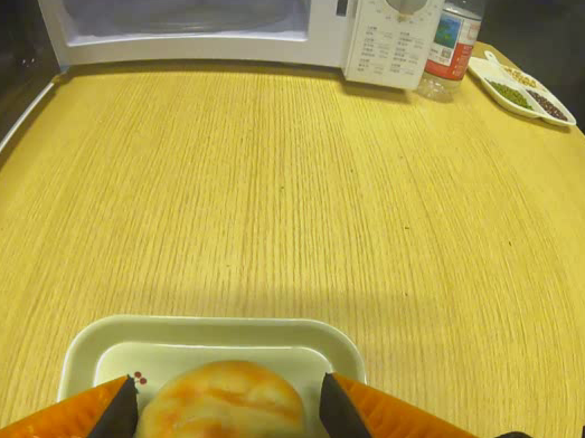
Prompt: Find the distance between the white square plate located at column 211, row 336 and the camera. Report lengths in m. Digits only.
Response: 0.174

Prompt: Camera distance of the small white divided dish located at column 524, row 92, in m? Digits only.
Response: 0.407

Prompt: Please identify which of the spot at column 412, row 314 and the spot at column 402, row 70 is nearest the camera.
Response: spot at column 412, row 314

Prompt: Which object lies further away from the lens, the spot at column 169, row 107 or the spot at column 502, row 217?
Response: spot at column 169, row 107

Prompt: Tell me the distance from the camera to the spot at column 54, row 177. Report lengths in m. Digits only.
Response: 0.249

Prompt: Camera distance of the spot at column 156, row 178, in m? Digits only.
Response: 0.252

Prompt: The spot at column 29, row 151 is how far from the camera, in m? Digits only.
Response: 0.269

